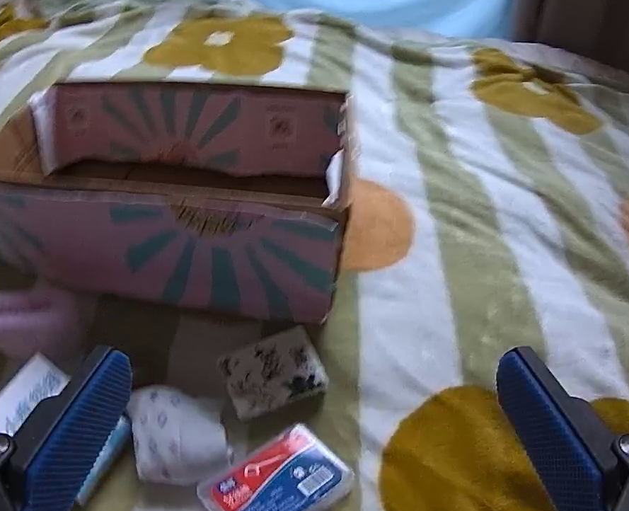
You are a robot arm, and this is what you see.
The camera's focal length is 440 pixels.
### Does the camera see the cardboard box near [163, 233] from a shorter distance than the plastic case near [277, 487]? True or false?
false

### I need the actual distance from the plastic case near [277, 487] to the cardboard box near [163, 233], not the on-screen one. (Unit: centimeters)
approximately 17.1 cm

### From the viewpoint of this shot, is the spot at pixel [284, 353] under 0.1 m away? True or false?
false

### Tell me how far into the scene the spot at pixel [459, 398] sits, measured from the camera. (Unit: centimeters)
approximately 26.7 cm

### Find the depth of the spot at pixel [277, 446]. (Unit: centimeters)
approximately 23.7 cm

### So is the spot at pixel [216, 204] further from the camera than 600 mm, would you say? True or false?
false

